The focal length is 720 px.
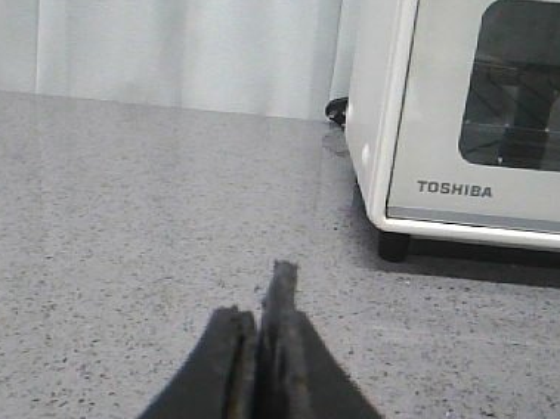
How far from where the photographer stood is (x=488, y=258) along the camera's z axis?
44.3 cm

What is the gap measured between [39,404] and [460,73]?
0.845 feet

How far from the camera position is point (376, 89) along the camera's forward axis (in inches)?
16.96

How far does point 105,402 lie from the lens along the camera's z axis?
10.98 inches

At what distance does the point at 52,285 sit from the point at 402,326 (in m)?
0.176

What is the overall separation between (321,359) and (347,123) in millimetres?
479

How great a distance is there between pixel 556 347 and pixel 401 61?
16.1cm

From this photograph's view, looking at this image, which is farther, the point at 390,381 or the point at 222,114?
the point at 222,114

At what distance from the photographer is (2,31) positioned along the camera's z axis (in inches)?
29.62

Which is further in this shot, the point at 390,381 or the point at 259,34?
the point at 259,34

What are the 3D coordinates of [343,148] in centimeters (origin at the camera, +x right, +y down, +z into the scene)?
(6.0, -5.8, 68.9)

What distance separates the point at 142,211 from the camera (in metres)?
0.477

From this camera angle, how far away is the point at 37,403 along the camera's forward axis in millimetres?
274

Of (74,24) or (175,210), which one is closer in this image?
(175,210)

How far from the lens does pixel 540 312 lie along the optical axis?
1.268 feet

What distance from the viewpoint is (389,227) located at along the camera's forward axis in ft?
1.318

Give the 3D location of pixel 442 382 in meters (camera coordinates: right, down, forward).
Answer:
(0.069, 0.074, 0.312)

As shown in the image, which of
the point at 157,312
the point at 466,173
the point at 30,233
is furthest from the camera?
the point at 30,233

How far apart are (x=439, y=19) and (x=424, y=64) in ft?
0.077

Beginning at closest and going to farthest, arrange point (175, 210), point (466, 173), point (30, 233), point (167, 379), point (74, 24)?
point (167, 379)
point (466, 173)
point (30, 233)
point (175, 210)
point (74, 24)

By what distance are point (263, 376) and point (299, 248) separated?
32.7cm

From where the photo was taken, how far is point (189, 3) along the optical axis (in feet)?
2.446

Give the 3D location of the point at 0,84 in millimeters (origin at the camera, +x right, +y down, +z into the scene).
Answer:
(-300, -134, 775)
